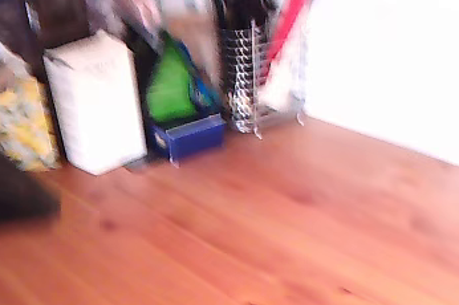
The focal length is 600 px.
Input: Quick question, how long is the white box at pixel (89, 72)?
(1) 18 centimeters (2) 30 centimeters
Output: 1
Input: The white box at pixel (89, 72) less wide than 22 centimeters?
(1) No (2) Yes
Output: 2
